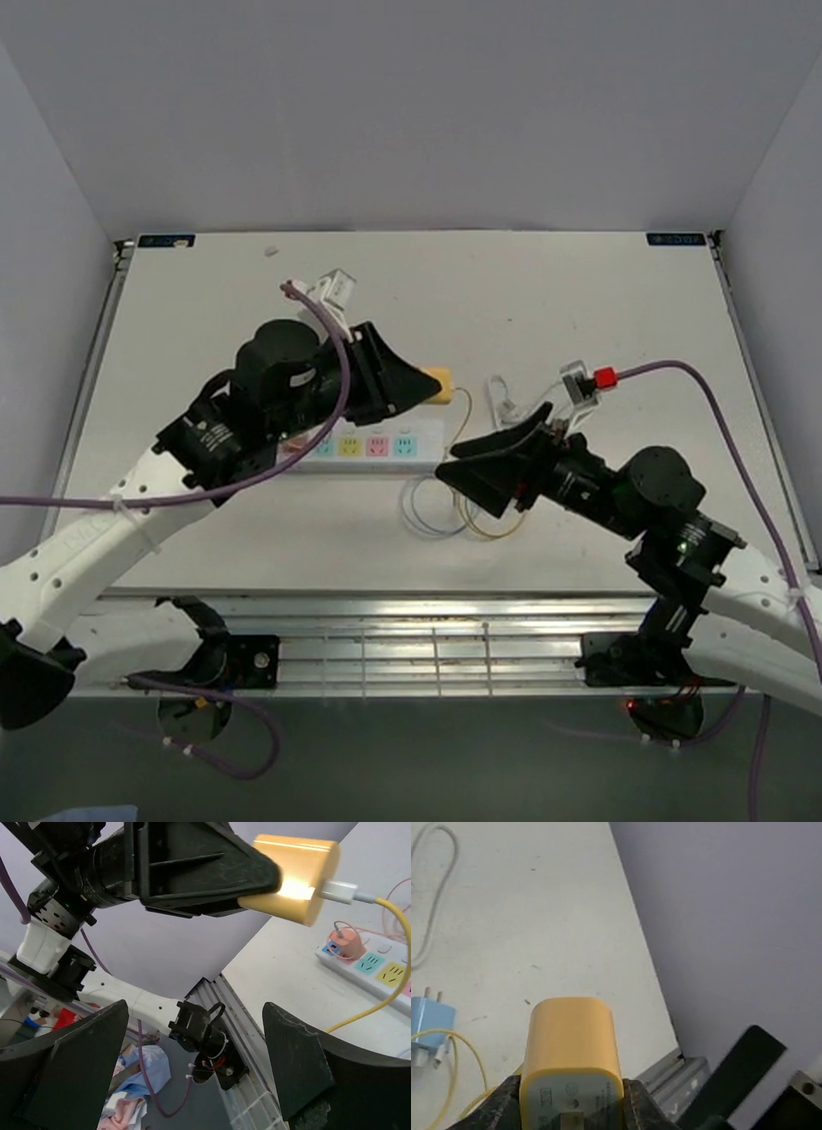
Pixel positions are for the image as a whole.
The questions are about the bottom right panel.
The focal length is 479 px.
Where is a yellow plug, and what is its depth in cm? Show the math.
Pixel: (569, 1086)
Edge pixels: (519, 1095), (623, 1095)
Size in the image = 623 - 519 = 104 px
Real size ≈ 2.6 cm
Distance from the camera = focal length × real size / size in the image = 479 × 2.6 / 104 = 12.0 cm
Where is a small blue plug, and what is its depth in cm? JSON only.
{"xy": [427, 1017], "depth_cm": 41.7}
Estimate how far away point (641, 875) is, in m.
0.75
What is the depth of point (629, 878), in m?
0.77
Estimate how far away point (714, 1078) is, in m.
0.24
